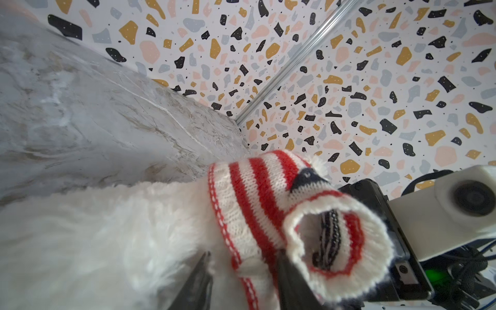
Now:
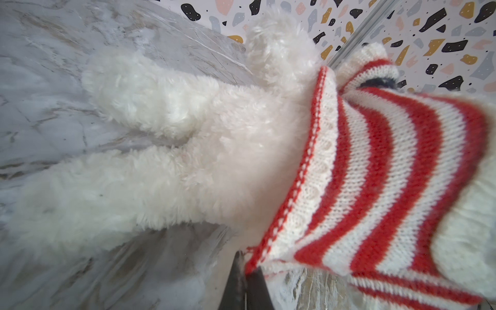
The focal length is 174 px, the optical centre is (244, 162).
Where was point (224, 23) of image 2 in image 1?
[150, 69]
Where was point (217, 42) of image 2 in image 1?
[141, 87]
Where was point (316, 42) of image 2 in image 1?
[231, 95]
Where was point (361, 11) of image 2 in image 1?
[261, 81]
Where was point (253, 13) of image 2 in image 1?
[177, 67]
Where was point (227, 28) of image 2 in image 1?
[153, 73]
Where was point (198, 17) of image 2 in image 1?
[124, 60]
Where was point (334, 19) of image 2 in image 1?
[243, 83]
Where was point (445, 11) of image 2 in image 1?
[304, 95]
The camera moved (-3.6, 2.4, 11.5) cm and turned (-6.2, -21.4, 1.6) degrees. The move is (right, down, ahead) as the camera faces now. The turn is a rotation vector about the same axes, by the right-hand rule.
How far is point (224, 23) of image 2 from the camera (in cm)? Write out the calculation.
Same point in image 1: (150, 69)
Lens distortion: small, but non-square pixels can throw off triangulation
Depth ≈ 48.7 cm
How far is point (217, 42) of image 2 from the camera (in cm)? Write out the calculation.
Same point in image 1: (141, 87)
Lens distortion: small, but non-square pixels can throw off triangulation
Depth ≈ 42.4 cm
